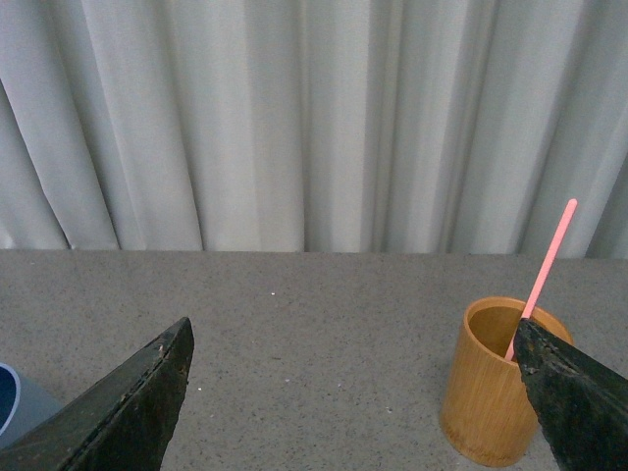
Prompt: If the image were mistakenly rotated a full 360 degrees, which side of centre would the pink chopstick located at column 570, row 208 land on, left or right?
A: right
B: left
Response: A: right

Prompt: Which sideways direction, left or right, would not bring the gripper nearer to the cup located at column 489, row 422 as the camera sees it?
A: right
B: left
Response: B: left

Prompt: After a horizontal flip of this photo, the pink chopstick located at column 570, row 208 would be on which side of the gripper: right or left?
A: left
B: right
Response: A: left

